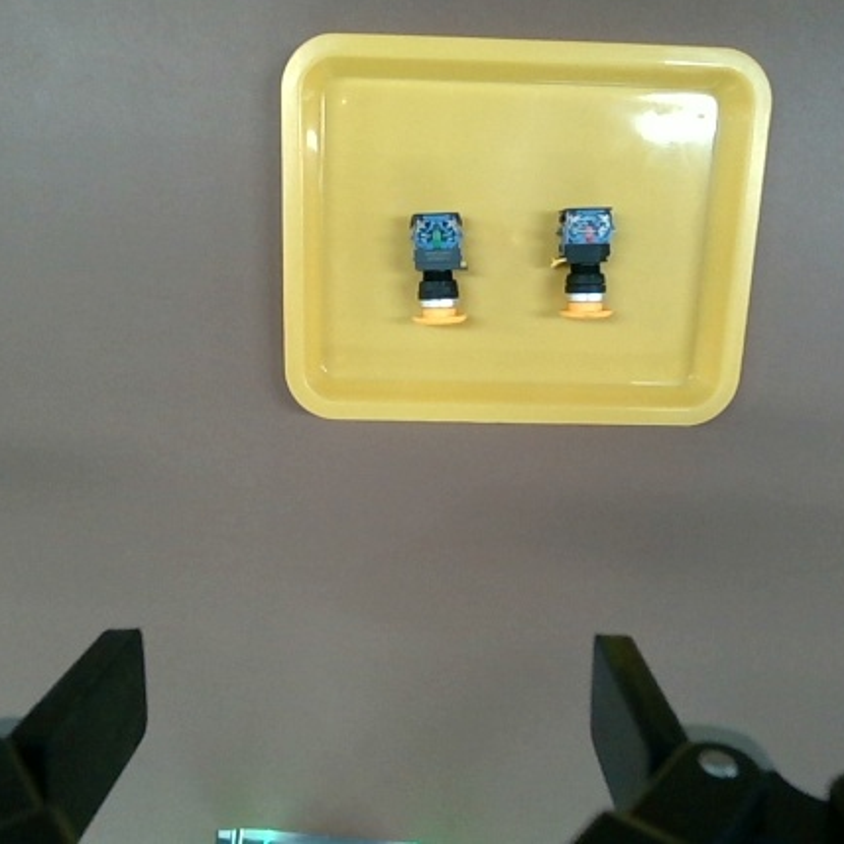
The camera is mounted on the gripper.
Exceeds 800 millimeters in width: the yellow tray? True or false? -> false
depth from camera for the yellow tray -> around 543 millimeters
